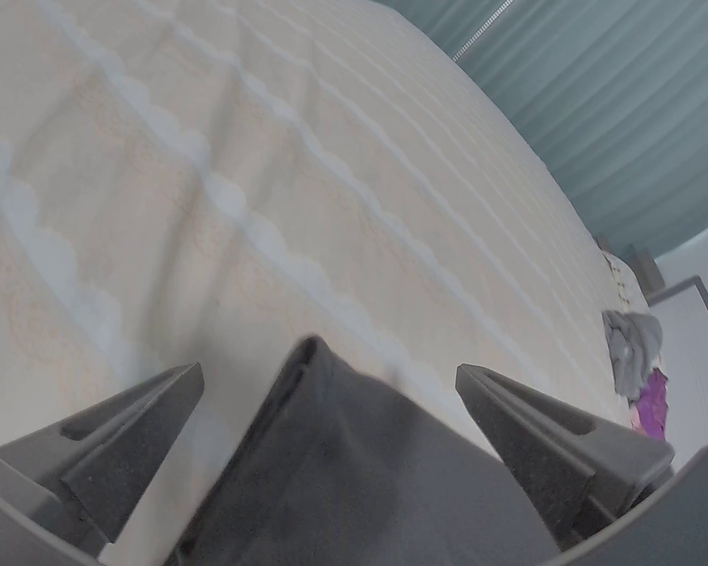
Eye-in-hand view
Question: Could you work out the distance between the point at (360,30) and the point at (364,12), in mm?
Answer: About 263 mm.

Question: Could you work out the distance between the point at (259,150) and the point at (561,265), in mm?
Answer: About 504 mm.

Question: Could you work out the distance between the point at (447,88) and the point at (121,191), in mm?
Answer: About 615 mm.

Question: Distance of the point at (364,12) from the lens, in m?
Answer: It's about 0.474 m away.

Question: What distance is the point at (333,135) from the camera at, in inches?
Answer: Estimated at 6.9 in.

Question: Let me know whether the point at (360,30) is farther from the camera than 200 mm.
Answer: yes

